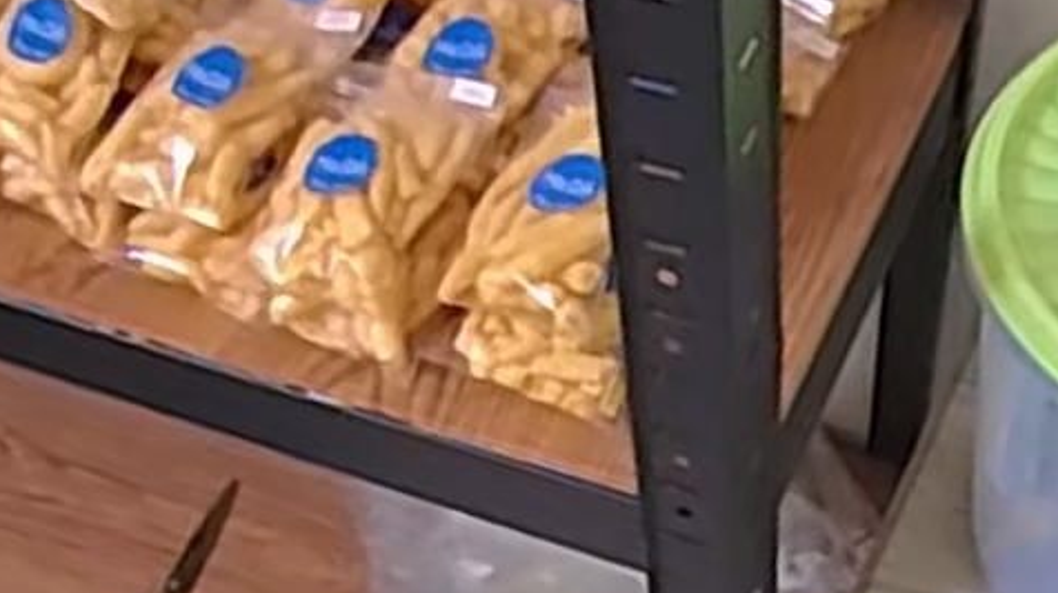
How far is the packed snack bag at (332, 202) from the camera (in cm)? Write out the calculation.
Edge pixels: (428, 81), (311, 347)
Real size ≈ 10.9 cm
Size in pixels = √((428 − 311)² + (347 − 81)²) = 291 px
Focal length ≈ 1720 px
Distance from the camera = focal length × real size ÷ size in pixels = 1720 × 10.9 ÷ 291 = 64.4 cm
